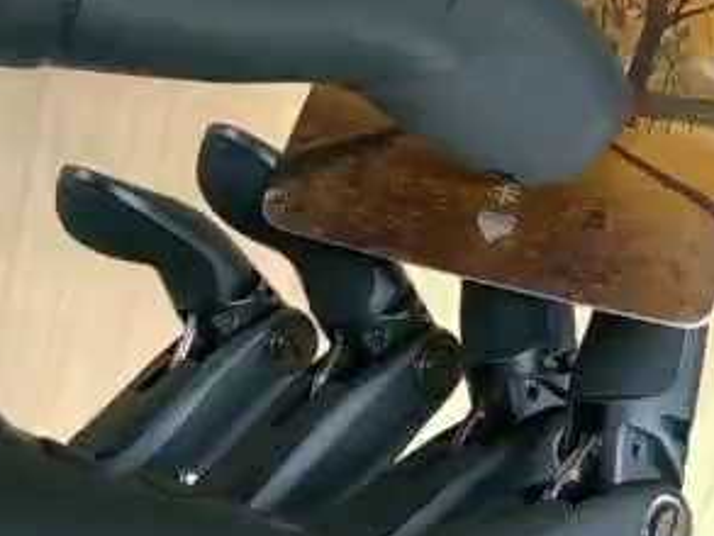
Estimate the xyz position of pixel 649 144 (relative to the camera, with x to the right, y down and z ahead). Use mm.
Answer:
(34, -14, 118)

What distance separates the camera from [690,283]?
4.48 inches

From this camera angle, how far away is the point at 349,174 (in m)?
0.130

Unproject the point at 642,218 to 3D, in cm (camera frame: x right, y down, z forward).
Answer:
(3.2, -0.6, 11.7)

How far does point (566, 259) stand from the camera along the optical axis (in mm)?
118

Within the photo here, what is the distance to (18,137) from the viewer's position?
9.32 inches

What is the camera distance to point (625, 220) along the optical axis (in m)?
0.117

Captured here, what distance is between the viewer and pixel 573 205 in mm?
119

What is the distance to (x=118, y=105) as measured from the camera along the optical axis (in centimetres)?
23.6

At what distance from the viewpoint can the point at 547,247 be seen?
0.119 metres

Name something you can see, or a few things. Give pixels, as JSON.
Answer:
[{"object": "hotel card", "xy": [620, 23]}]
